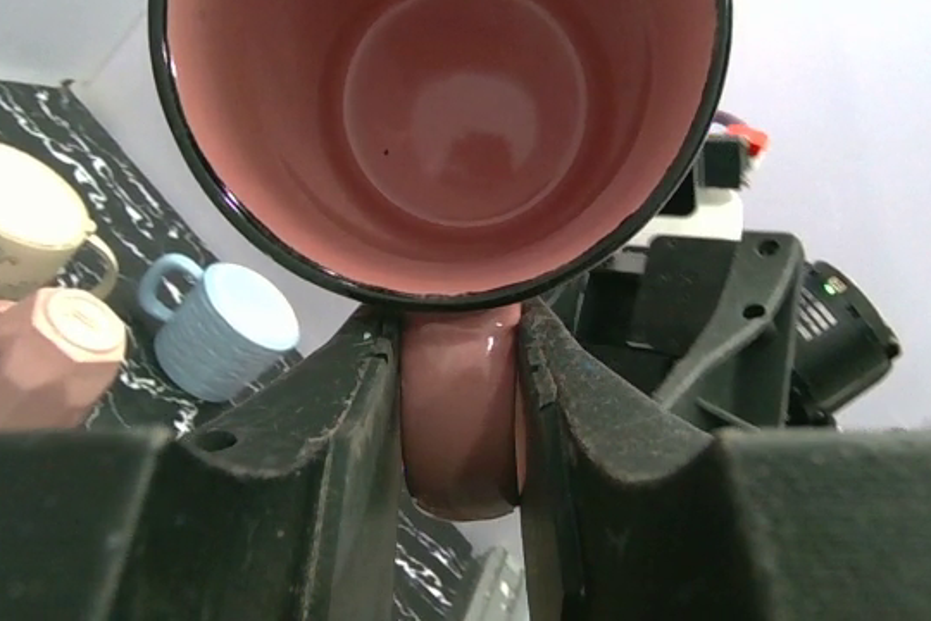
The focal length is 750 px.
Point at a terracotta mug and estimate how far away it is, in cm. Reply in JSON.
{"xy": [440, 16], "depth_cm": 15.8}
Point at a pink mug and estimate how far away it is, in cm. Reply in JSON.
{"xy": [24, 383], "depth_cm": 41.2}
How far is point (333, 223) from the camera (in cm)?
13.9
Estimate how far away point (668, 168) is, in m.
0.111
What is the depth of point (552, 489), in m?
0.078
